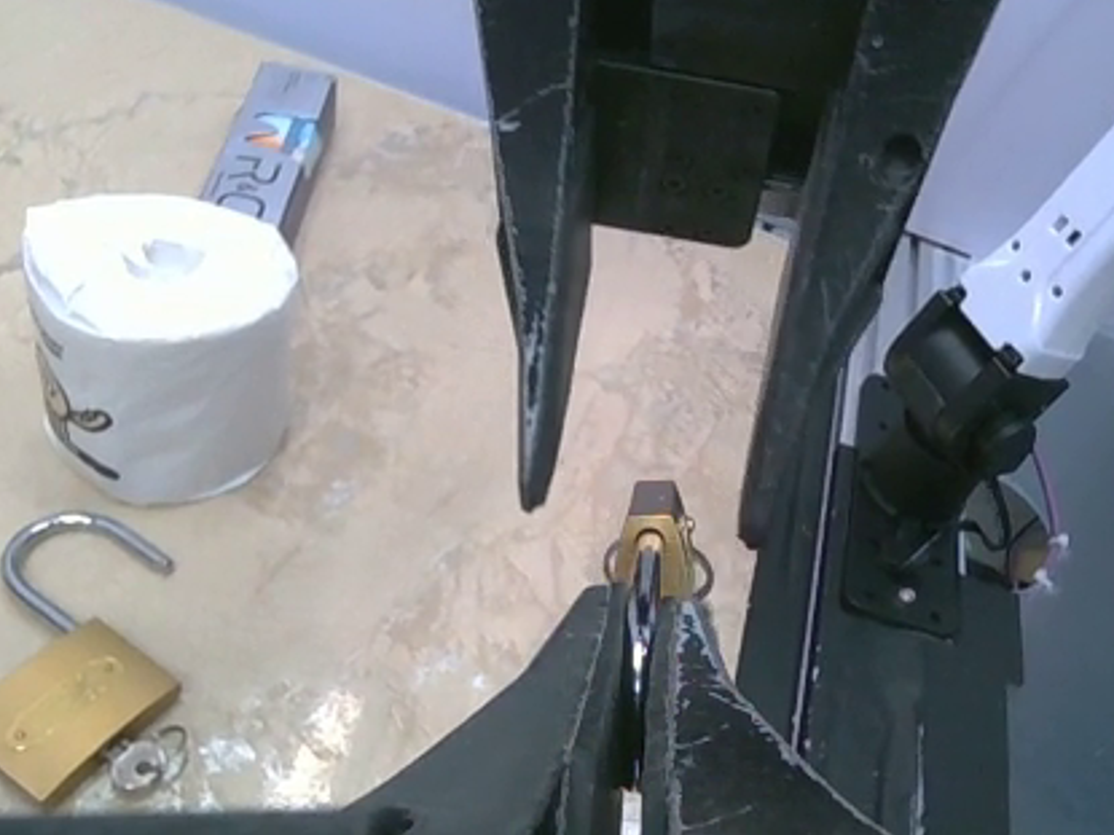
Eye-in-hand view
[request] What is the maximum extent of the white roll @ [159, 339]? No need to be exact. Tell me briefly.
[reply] Best guess, 0.15m.
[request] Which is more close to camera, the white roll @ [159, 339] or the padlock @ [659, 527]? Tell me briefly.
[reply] Going with the padlock.
